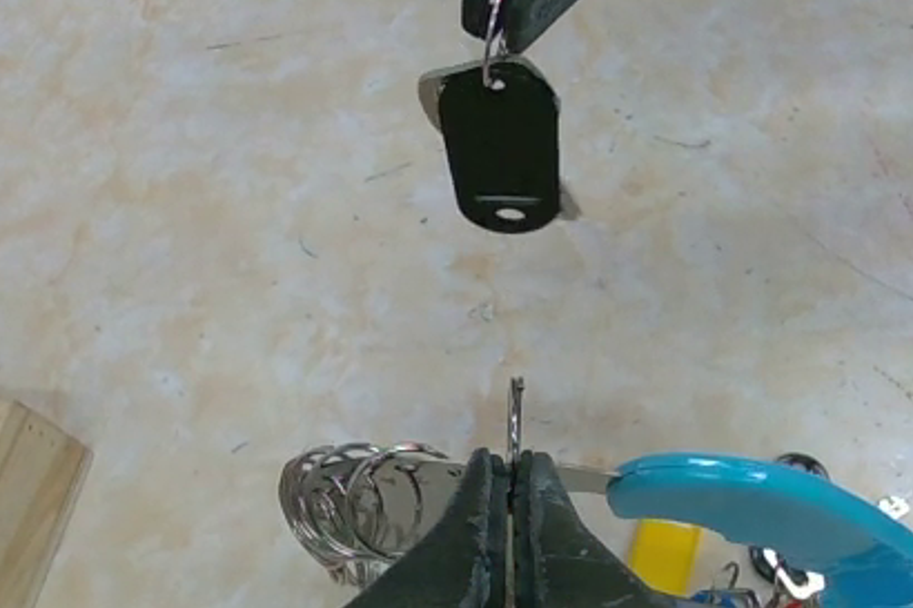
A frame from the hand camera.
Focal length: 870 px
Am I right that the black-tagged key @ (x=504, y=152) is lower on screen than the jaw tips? No.
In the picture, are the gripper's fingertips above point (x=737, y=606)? Yes.
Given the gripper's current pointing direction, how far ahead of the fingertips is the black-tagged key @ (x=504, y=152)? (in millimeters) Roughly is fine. 48 mm.
